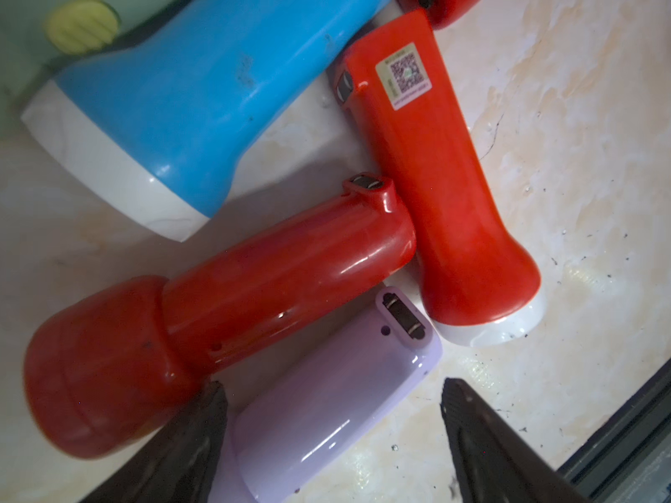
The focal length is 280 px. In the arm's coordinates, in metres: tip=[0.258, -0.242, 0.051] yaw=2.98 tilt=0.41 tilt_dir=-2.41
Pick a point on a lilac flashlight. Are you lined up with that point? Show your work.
Lilac flashlight: pixel (317, 417)
Where the gripper would land: (327, 386)
Offset right in the image ≈ -0.004 m
Offset up in the image ≈ -0.010 m
Image right, in the arm's axes = (cos(yaw), sin(yaw)) = (cos(2.98), sin(2.98)) = (-0.987, 0.161)
Image up, in the arm's axes = (-sin(yaw), cos(yaw)) = (-0.161, -0.987)
Move = offset right * image right + offset up * image up = -0.004 * (-0.987, 0.161) + (-0.010) * (-0.161, -0.987) = (0.006, 0.009) m
New position = tip + move = (0.258, -0.242) + (0.006, 0.009) = (0.264, -0.233) m
Distance to move = sqrt(0.006^2 + 0.009^2) = 0.011 m
Lined up (within 0.02 m)? 0.011 < 0.02, so yes
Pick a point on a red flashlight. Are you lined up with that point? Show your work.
Red flashlight: pixel (170, 331)
Where the gripper would land: (327, 386)
Offset right in the image ≈ -0.048 m
Offset up in the image ≈ 0.028 m
Image right, in the arm's axes = (cos(yaw), sin(yaw)) = (cos(2.98), sin(2.98)) = (-0.987, 0.161)
Image up, in the arm's axes = (-sin(yaw), cos(yaw)) = (-0.161, -0.987)
Move = offset right * image right + offset up * image up = -0.048 * (-0.987, 0.161) + 0.028 * (-0.161, -0.987) = (0.043, -0.035) m
New position = tip + move = (0.258, -0.242) + (0.043, -0.035) = (0.301, -0.277) m
Distance to move = sqrt(0.043^2 + (-0.035)^2) = 0.055 m
Lined up (within 0.02 m)? 0.055 >= 0.02, so no
